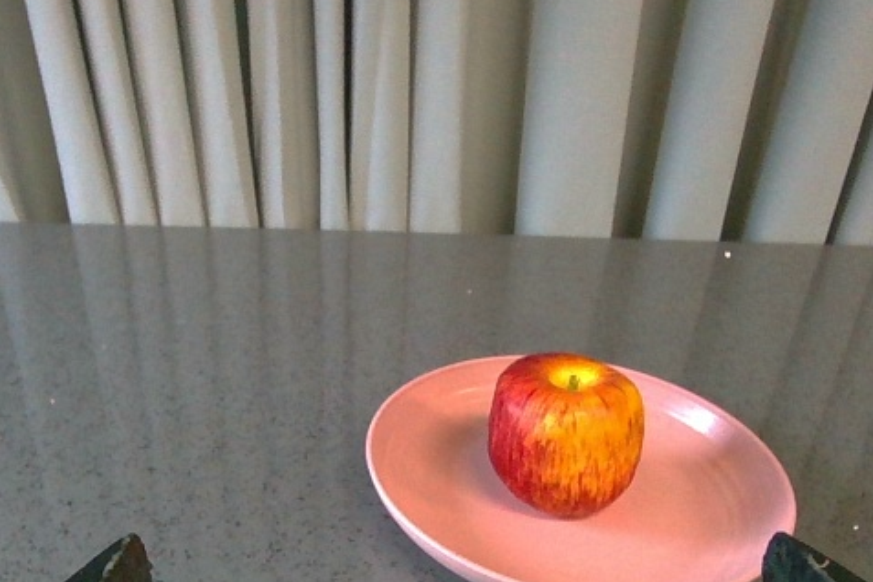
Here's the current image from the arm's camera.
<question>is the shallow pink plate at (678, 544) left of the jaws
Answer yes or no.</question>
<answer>No</answer>
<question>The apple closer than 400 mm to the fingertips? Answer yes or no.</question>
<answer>Yes</answer>
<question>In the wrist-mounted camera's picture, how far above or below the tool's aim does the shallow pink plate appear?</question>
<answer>I'd say 153 mm down.</answer>
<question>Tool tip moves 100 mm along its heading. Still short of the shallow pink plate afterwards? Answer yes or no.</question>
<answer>Yes</answer>
